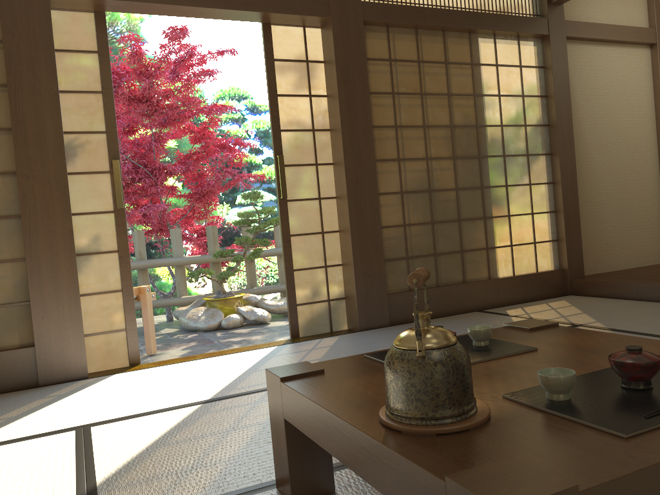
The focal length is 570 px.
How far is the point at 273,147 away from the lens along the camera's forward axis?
403 cm

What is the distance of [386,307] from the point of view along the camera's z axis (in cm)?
417

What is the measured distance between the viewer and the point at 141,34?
31.6ft

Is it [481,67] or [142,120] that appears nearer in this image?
[481,67]

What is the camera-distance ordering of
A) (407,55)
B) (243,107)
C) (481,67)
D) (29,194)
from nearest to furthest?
(29,194), (407,55), (481,67), (243,107)

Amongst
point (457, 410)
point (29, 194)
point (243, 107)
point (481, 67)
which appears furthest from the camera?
point (243, 107)

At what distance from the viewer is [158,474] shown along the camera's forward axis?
1833 mm

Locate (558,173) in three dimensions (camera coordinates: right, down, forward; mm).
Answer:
(1961, -633, 4905)

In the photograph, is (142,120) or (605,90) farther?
(142,120)

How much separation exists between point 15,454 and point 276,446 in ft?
3.86

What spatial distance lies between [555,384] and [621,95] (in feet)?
16.5

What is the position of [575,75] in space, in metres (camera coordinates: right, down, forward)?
(2.18, -1.52, 5.07)

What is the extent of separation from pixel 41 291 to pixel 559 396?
2971mm

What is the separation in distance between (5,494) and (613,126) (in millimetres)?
5359

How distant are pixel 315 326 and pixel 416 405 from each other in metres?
3.12

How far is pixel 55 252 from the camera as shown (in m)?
3.28

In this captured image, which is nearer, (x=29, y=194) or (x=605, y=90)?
(x=29, y=194)

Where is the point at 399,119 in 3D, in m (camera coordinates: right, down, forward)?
(0.53, -0.97, 4.34)

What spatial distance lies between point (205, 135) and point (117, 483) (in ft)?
19.7

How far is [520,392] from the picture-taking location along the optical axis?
1223mm

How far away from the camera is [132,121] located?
6.75 m

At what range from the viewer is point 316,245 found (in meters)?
4.17

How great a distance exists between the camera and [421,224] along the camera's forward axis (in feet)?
14.5
